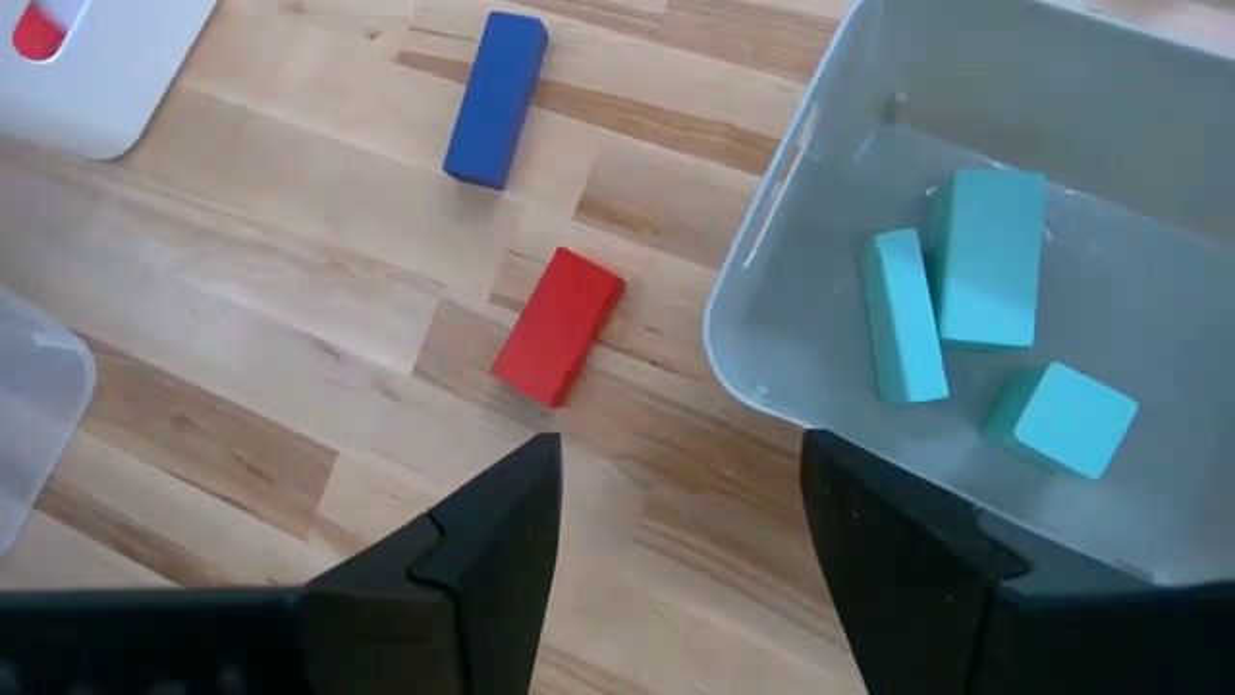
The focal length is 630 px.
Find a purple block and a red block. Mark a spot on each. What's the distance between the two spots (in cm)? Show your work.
Purple block: pixel (496, 97), depth ≈ 27.3 cm
Red block: pixel (556, 327), depth ≈ 25.7 cm
Gap in the image plane ≈ 10.5 cm
Depth gap = 27.3 - 25.7 = 1.6 cm
Distance = sqrt(gap in the image plane^2 + depth gap^2) = sqrt(10.5^2 + 1.6^2) = 10.6 cm
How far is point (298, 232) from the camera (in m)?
0.299
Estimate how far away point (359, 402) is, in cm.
28.5
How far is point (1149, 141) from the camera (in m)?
0.203
